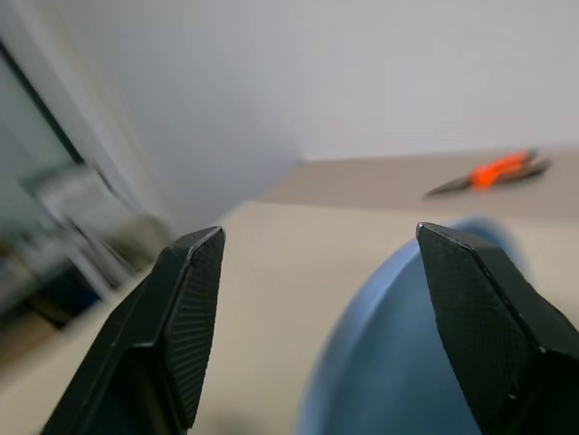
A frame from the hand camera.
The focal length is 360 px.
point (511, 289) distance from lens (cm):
6.3
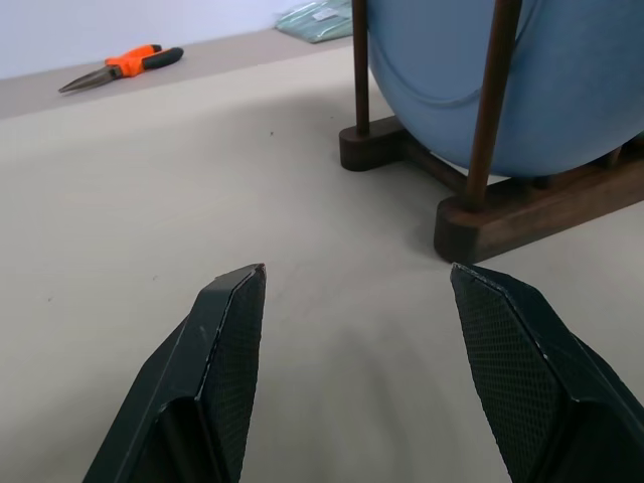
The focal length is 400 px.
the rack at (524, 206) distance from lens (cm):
16.6
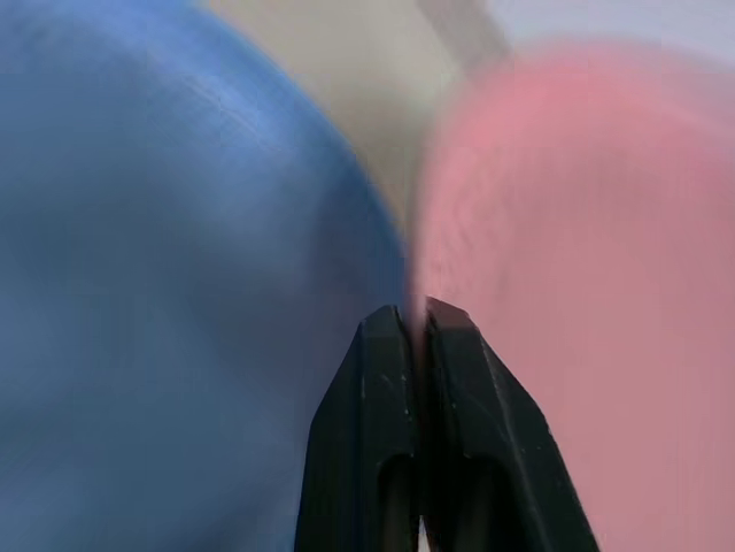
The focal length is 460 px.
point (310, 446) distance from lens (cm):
6.3
